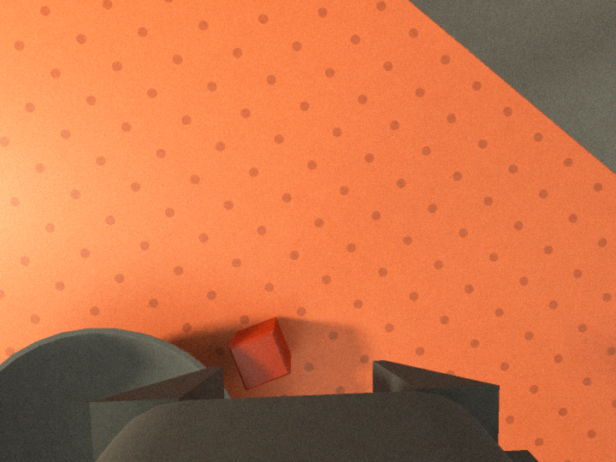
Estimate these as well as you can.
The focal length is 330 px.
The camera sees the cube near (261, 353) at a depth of 8.1 inches.
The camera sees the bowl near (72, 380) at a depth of 8.7 inches.
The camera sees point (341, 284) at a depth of 9.3 inches.
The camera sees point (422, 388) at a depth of 3.2 inches.
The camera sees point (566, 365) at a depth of 9.6 inches.
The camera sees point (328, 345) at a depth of 9.3 inches.
